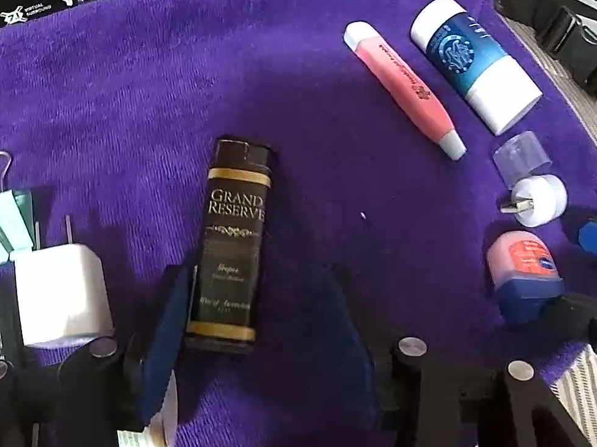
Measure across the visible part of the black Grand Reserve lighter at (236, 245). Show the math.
Actual size ≈ 2.0 cm
Edges: (202, 241), (260, 249)
Apparent size = √((260 - 202)² + (249 - 241)²) = 59 px
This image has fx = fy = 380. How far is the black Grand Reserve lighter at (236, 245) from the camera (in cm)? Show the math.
Distance = focal length × actual size / apparent size = 380 × 2.0 / 59 = 12.9 cm
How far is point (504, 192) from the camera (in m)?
0.156
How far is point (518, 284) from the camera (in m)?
0.115
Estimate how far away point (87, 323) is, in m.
0.096
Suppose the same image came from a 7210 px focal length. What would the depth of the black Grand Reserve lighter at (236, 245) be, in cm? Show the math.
Distance = focal length × actual size / apparent size = 7210 × 2.0 / 59 = 244.4 cm
